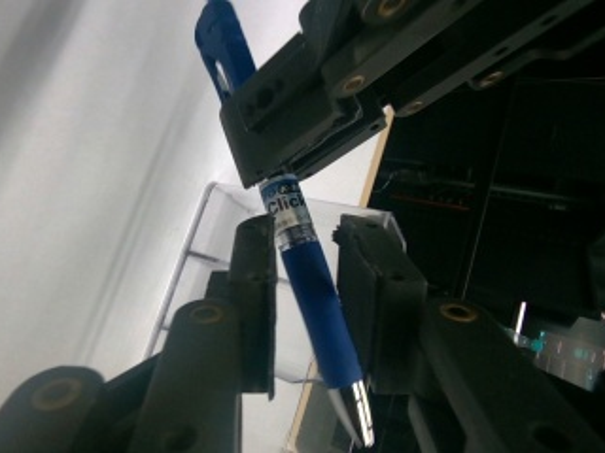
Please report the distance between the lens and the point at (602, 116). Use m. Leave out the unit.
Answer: 1.438
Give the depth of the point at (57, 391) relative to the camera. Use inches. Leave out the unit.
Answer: 2.1
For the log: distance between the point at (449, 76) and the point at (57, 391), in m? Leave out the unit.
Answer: 0.107
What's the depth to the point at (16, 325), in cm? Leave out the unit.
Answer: 14.0
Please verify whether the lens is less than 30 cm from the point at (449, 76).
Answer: Yes.
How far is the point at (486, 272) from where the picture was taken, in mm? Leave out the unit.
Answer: 1640
